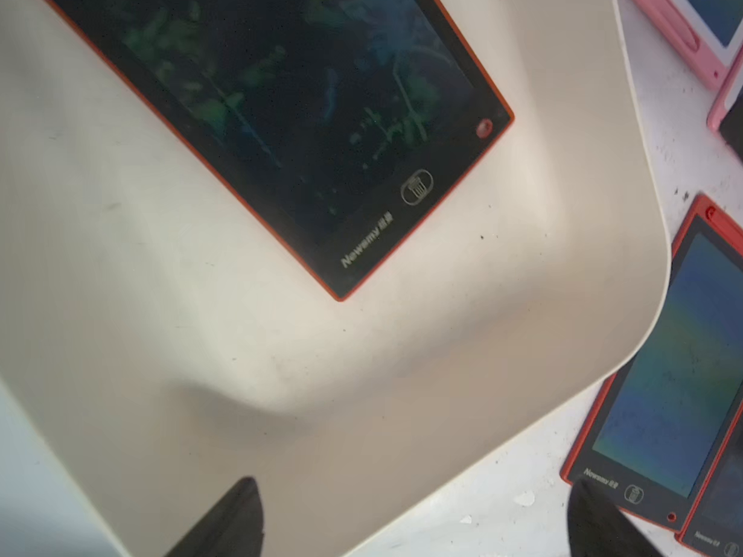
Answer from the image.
For alignment with the tablet at column 283, row 38, the direction of travel is left.
Counting only the direction the gripper points, the tablet at column 283, row 38 is ahead of the jaw tips by 6 inches.
